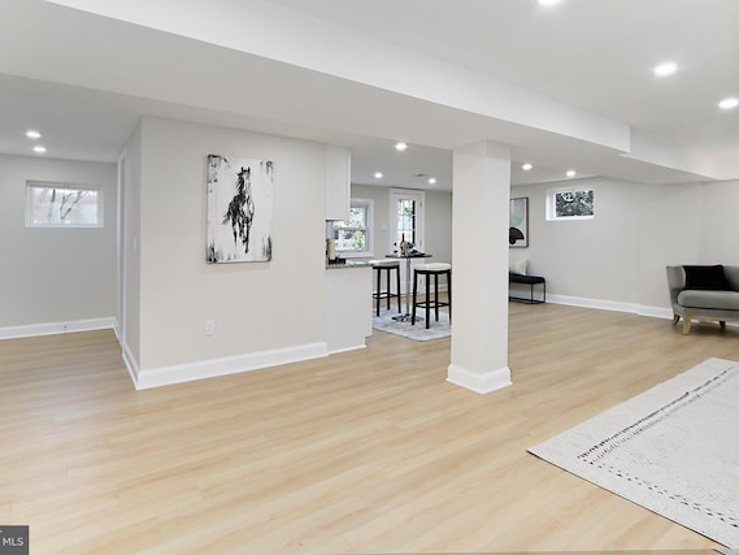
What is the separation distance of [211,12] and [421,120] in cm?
147

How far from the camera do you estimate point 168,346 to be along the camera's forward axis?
11.1 ft

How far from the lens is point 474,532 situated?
5.72ft

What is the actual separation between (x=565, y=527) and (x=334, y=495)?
39.5 inches

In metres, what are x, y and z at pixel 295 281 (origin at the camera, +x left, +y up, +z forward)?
(0.73, -0.04, 4.09)

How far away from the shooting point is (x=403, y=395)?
3260 mm

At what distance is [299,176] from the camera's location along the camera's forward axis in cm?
406

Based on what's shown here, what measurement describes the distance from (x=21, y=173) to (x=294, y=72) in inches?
182

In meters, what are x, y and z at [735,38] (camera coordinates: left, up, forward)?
(-1.93, 1.26, 2.28)

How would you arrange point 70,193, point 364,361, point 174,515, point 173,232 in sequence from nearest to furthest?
point 174,515, point 173,232, point 364,361, point 70,193

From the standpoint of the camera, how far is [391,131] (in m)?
3.06

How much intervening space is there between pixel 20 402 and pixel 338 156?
11.1 ft

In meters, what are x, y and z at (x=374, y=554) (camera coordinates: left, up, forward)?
(-0.02, -1.05, 1.59)

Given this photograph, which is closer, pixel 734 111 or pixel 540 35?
pixel 540 35

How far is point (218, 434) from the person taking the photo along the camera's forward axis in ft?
8.38

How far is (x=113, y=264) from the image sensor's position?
535 cm

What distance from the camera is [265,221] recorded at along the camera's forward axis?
3.83 m

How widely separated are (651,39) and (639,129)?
2137 mm

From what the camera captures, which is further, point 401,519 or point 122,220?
point 122,220

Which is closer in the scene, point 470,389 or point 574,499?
point 574,499

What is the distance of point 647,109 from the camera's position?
3.47 m

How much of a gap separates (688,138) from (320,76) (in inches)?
173

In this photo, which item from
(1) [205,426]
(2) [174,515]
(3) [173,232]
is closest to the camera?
(2) [174,515]
